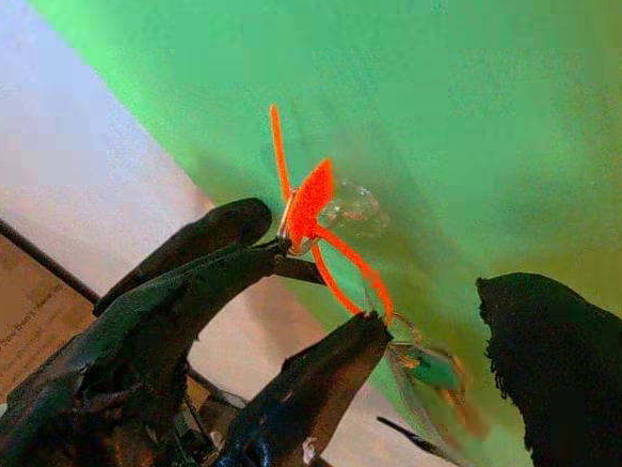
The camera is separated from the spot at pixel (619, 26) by sixty-five millimetres.
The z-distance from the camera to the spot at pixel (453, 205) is one hundred seven millimetres.
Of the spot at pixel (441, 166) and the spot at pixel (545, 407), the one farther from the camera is the spot at pixel (441, 166).
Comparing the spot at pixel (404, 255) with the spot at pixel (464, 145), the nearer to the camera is the spot at pixel (464, 145).
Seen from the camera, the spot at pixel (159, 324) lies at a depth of seventy-one millimetres.
